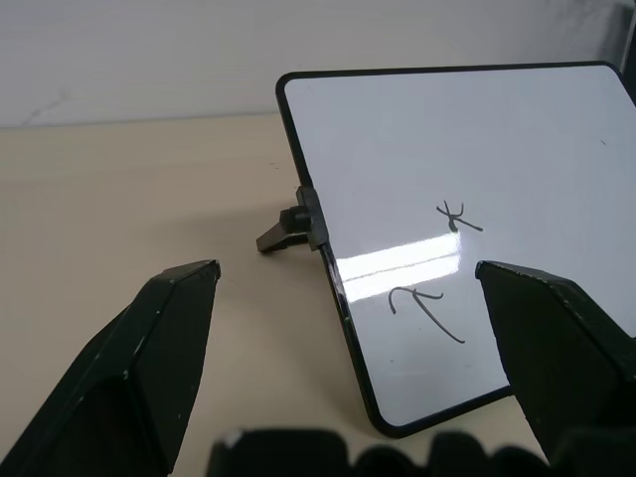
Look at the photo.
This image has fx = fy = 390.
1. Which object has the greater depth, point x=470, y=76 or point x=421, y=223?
point x=470, y=76
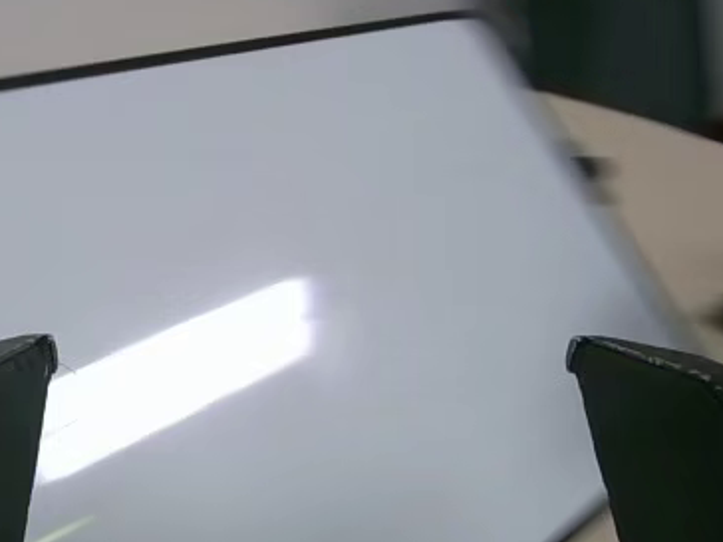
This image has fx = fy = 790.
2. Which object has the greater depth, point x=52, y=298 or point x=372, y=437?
point x=372, y=437
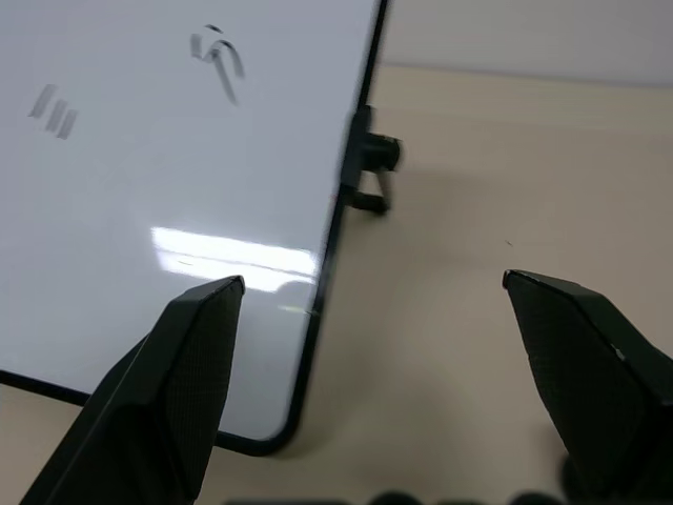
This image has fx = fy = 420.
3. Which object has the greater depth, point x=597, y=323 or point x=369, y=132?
point x=369, y=132
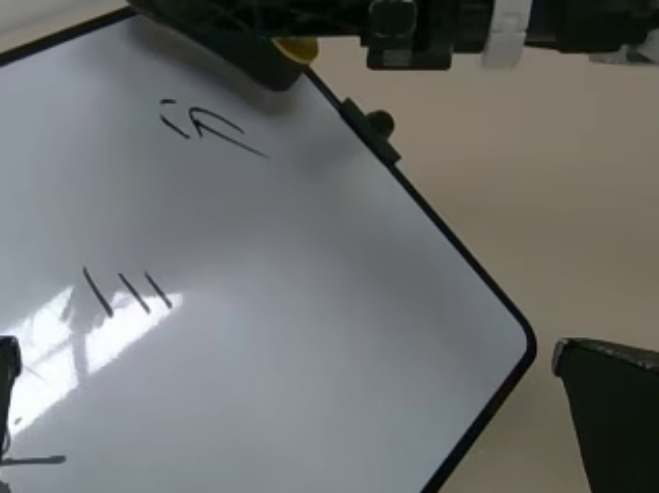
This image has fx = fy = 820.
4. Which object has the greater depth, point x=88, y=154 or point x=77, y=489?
point x=88, y=154
